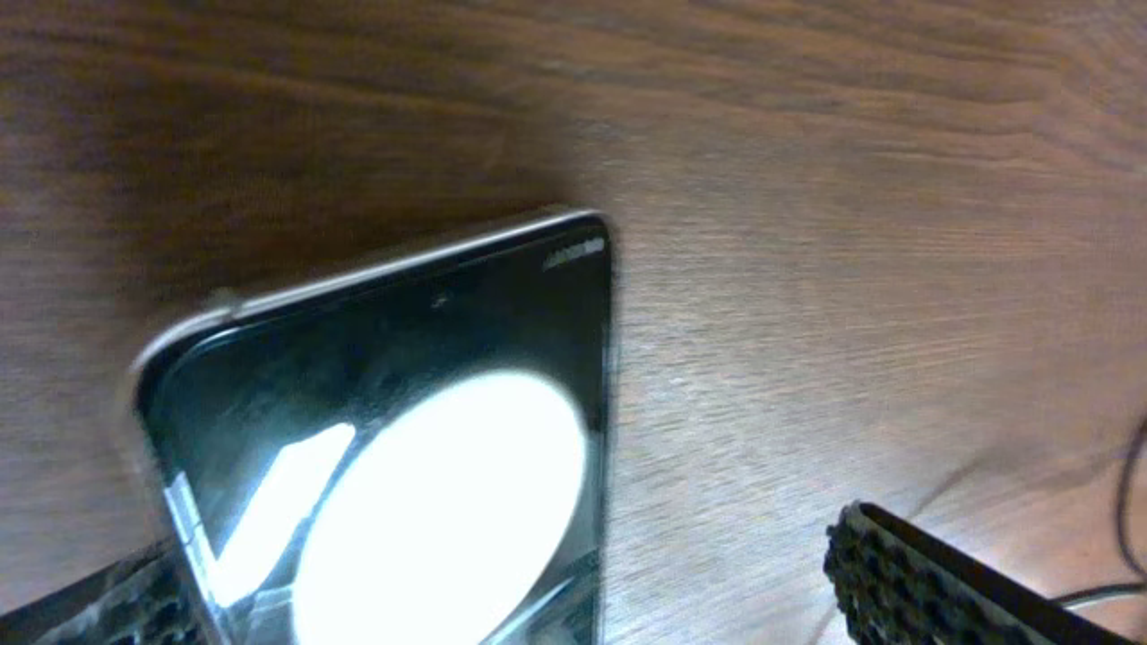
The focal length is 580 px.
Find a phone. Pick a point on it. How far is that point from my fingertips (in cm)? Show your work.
Where the fingertips would meet: pixel (568, 529), depth ≈ 9.5 cm
Phone: pixel (371, 404), depth ≈ 7.8 cm
Ahead = object depth − fingertip depth = 7.8 − 9.5 = -1.7 cm
Right of the fingertips ≈ -2.6 cm
Down from the fingertips ≈ -2.3 cm
Straight-line distance = √(ahead² + right² + down²) = √((-1.7)² + (-2.6)² + (-2.3)²) = 3.9 cm
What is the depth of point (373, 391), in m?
0.078
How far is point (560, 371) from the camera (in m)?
0.097
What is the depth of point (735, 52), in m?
0.104
